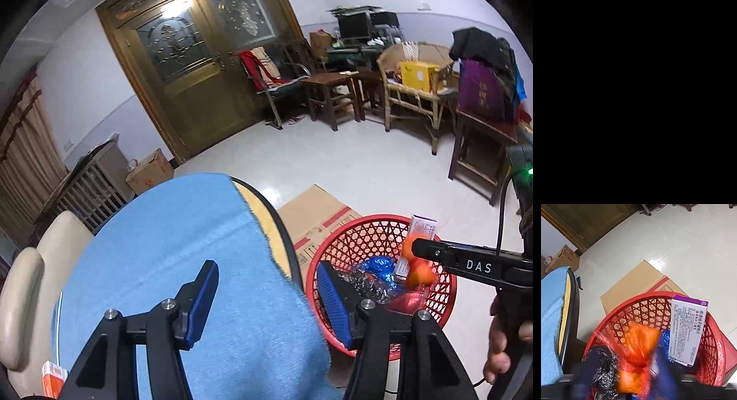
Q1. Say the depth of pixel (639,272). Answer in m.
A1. 0.54

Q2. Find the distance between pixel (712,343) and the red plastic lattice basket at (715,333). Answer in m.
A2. 0.02

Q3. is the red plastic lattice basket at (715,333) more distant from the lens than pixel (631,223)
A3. Nope

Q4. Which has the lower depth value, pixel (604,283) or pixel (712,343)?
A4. pixel (712,343)

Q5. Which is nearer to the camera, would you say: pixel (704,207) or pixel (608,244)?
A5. pixel (704,207)

